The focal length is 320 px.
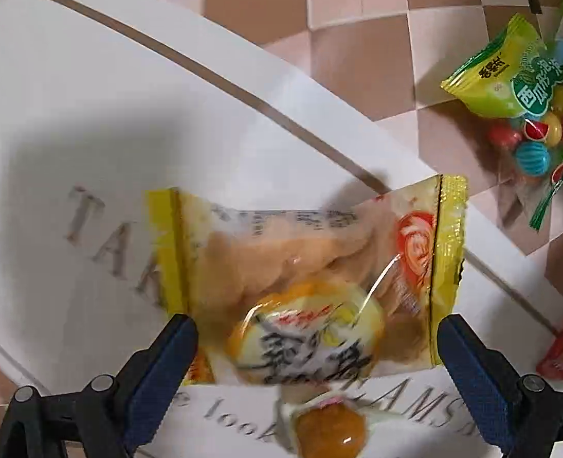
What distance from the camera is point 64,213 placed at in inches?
4.65

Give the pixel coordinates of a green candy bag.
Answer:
[514, 93]

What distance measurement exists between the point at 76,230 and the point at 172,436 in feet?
0.40

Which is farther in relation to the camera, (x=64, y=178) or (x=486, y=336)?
(x=486, y=336)

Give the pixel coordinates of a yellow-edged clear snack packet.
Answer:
[309,263]

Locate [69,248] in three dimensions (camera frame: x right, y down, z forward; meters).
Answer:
(-0.098, 0.009, 0.121)

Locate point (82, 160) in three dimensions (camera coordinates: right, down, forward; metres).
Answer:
(-0.087, -0.029, 0.115)

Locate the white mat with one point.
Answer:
(57, 109)

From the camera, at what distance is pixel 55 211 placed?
0.385 ft

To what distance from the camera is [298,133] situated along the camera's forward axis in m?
0.12

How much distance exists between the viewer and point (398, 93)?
122 mm

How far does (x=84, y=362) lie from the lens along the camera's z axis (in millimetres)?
129

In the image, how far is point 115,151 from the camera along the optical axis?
0.12 meters

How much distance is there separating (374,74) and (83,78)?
0.425ft

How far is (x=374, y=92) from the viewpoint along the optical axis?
0.12 m

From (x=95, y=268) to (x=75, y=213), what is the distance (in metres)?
0.03

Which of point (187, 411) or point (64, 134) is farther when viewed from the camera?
point (187, 411)

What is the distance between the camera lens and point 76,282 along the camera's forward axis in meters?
0.12

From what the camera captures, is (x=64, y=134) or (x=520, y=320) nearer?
(x=64, y=134)

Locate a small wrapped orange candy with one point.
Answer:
(332, 436)
